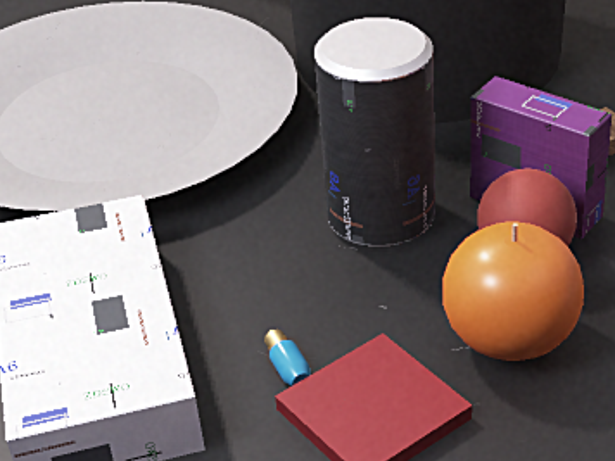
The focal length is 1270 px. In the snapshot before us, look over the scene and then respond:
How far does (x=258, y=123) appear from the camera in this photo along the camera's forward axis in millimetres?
839

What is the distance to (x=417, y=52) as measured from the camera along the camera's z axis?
69.0cm

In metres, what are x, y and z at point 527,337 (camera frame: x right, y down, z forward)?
(0.111, 0.054, 0.632)

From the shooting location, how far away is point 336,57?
69.1 cm

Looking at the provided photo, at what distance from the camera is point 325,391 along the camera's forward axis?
2.128 ft

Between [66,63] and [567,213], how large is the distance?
1.365ft

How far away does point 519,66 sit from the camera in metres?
0.847

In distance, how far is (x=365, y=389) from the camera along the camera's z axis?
25.48 inches

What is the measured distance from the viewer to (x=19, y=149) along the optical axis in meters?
0.857

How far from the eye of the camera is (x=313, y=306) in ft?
2.349

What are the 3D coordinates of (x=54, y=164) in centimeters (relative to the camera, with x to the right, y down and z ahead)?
(-16.4, -4.3, 84.0)

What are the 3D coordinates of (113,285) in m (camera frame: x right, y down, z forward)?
(-0.103, 0.029, 0.682)

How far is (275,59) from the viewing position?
89.6cm
